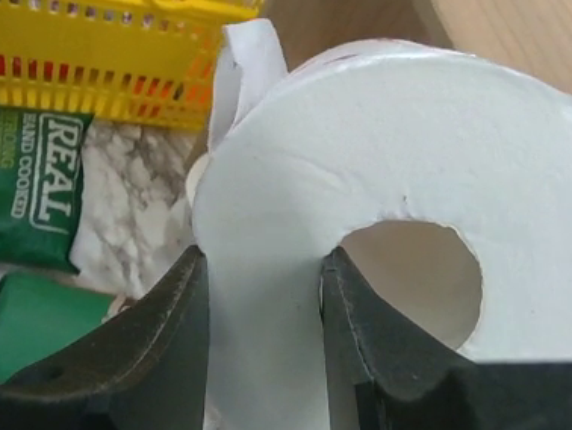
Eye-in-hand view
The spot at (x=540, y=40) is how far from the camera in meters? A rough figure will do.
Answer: Estimated at 0.34 metres.
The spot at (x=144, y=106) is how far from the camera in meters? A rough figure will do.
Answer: Estimated at 0.68 metres.
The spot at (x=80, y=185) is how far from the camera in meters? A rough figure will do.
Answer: Estimated at 0.63 metres.
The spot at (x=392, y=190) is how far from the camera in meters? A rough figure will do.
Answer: Estimated at 0.13 metres.
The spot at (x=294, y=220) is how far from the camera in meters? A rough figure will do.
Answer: Estimated at 0.14 metres.
